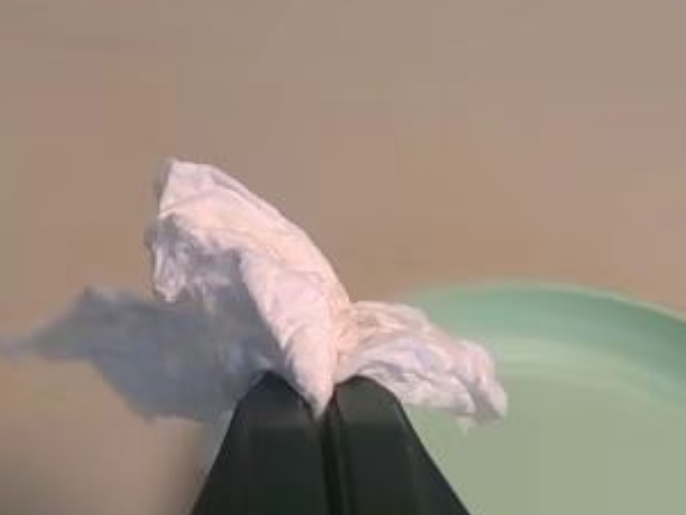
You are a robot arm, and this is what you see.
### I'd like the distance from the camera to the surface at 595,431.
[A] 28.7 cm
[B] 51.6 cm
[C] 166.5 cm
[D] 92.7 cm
[A] 28.7 cm

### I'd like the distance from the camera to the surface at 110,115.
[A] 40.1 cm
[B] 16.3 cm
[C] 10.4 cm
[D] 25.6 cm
[A] 40.1 cm

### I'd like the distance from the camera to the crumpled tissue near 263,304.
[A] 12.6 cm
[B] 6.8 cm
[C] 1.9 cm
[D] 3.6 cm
[A] 12.6 cm

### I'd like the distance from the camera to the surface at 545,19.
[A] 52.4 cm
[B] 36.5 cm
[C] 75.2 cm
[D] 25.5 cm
[A] 52.4 cm

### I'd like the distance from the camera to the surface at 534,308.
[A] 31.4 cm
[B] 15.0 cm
[A] 31.4 cm

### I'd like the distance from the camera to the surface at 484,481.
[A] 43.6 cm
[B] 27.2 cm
[B] 27.2 cm

